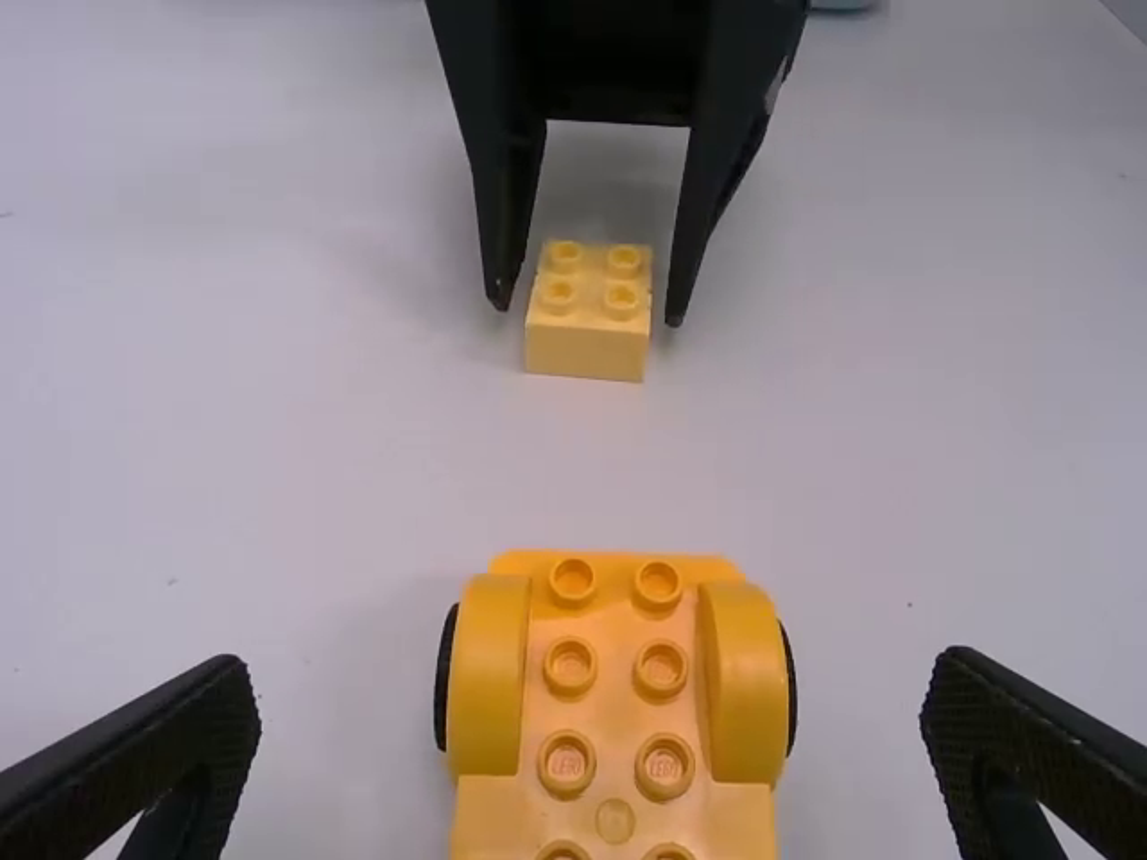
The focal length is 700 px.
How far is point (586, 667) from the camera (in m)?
0.124
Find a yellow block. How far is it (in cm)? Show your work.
Location: (651, 649)
Opposite edges: (448, 705), (787, 705)
Size in pixels = 787 - 448 = 339 px
Physical size ~ 5.5 cm
Depth = focal length * physical size / size in pixels = 700 * 5.5 / 339 = 11.4 cm
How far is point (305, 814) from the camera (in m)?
0.127
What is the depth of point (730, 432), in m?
0.185
